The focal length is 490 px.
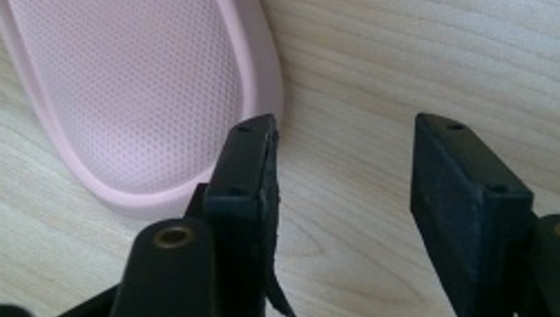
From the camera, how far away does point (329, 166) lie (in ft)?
0.606

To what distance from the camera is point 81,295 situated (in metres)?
0.200

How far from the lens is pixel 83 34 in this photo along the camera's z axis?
16.6cm

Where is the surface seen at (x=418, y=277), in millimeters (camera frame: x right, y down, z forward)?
(51, 44, 180)

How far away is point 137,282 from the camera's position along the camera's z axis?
63 millimetres

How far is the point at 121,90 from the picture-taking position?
163 millimetres

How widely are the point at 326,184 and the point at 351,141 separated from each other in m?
0.019

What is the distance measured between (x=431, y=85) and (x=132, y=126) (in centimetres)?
10.8

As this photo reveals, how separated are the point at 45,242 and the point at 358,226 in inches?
4.92

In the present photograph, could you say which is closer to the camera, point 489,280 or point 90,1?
point 489,280

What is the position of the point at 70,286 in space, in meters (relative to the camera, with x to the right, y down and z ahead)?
(-0.083, 0.050, 0.201)

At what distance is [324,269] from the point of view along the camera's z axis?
7.32 inches

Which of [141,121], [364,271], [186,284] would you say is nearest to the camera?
[186,284]

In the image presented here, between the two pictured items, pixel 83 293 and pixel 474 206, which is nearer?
pixel 474 206

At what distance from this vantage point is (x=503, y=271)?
2.89 inches

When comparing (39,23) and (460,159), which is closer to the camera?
(460,159)

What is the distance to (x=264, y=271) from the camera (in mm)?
78

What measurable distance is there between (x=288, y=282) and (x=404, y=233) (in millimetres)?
47

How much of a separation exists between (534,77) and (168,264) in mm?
157

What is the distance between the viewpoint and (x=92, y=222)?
19.9 cm

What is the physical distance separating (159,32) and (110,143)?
0.041 meters

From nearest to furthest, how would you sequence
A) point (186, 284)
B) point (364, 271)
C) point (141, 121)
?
1. point (186, 284)
2. point (141, 121)
3. point (364, 271)

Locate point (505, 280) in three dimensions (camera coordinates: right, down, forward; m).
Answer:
(0.034, 0.018, 0.074)
